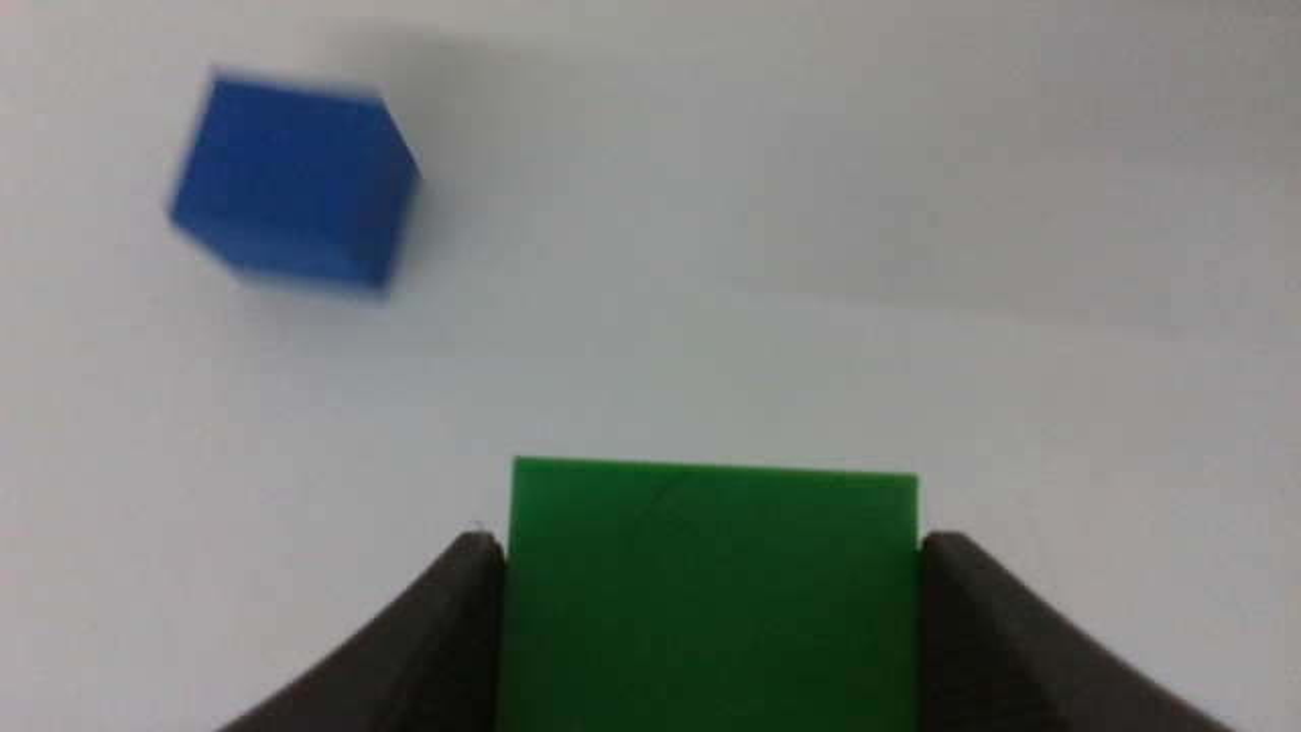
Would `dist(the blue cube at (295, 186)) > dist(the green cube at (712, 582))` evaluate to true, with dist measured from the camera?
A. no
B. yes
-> B
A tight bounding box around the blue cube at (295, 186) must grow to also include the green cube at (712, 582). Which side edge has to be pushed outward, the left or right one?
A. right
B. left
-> A
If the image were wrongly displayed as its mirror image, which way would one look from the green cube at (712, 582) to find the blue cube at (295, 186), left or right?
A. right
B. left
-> A
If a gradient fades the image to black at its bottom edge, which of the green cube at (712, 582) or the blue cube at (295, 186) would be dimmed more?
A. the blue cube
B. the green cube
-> B
